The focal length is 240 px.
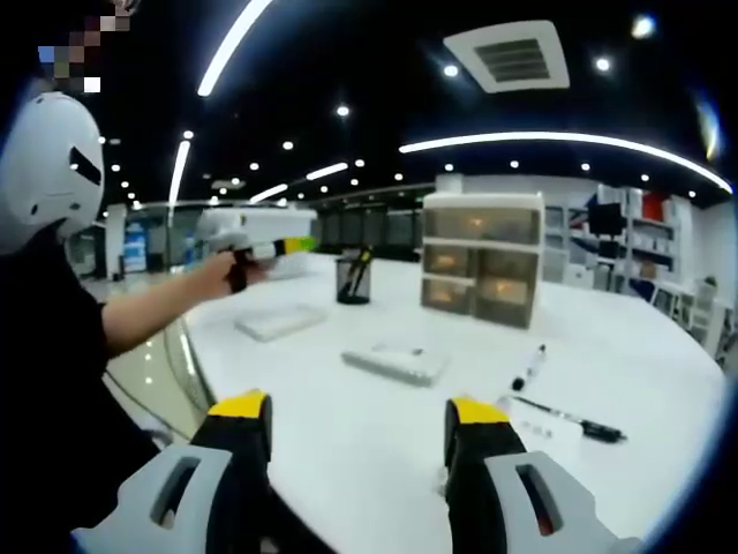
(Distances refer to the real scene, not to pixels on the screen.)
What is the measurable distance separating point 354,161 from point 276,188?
1.995 meters

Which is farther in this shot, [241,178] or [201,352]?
[241,178]

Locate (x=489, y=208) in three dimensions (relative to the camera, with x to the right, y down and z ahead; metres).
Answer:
(0.215, -0.131, 0.359)

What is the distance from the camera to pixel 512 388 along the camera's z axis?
0.674 feet

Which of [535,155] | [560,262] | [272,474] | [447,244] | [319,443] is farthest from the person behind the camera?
[535,155]

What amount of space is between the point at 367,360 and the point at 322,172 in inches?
213.29

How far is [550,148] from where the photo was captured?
293.0cm

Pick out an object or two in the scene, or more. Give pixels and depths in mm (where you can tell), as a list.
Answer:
- black pen [571,420]
- white tabletop [346,439]: 160 mm
- marker [531,369]: 233 mm
- mesh pen cup [353,279]

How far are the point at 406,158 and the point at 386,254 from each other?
7.170 ft

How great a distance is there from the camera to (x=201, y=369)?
24.2 cm

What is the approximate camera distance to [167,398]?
119.5 cm

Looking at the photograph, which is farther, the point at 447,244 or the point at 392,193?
the point at 392,193

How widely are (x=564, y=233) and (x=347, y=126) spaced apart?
14.368 ft

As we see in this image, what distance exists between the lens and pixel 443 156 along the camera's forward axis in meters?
4.376

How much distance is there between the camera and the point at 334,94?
2.472 m

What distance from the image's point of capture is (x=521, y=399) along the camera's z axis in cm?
16.9

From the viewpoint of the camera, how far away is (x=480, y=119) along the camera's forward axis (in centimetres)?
269.1

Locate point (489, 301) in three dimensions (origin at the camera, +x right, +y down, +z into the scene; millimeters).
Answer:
(221, 28, 384)
